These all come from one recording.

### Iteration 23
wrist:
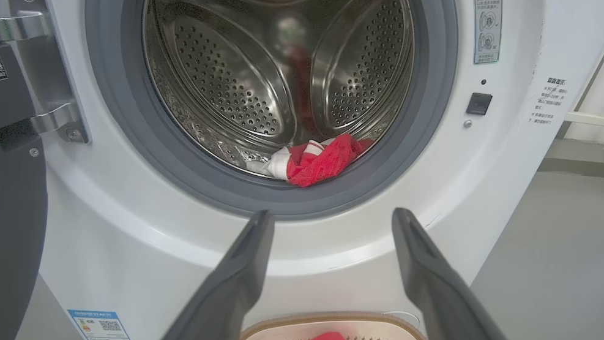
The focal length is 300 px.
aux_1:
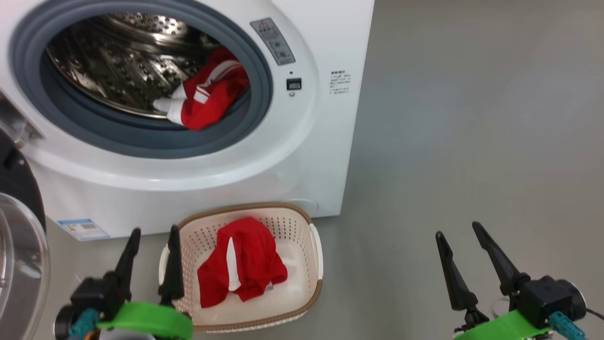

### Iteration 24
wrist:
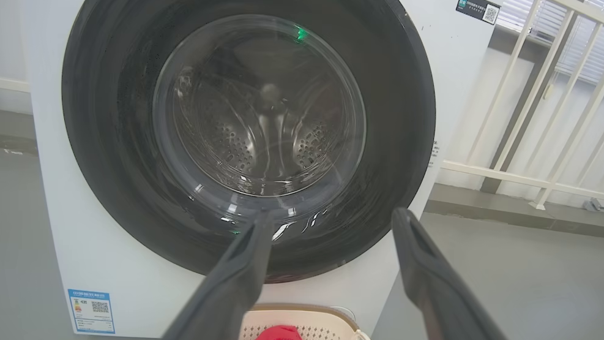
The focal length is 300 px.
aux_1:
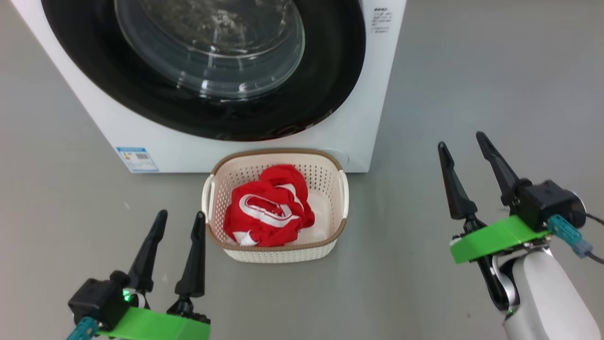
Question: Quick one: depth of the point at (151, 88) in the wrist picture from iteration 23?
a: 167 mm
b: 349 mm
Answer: b

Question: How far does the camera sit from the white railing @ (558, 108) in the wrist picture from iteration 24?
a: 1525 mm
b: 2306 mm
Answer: a

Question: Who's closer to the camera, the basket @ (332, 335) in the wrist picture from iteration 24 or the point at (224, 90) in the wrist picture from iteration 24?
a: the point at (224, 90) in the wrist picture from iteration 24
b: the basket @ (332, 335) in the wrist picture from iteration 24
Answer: a

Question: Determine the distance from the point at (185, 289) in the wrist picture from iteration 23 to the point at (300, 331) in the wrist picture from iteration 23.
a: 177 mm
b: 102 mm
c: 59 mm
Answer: a

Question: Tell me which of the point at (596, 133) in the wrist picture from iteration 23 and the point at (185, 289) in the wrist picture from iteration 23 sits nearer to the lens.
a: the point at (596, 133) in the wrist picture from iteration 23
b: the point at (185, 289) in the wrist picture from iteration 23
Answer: b

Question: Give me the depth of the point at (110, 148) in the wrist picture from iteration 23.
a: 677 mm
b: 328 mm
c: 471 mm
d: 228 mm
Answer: b

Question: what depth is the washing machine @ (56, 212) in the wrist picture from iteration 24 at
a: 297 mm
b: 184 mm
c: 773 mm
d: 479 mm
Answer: d

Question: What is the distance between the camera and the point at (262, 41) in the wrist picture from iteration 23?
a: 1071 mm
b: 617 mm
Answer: b

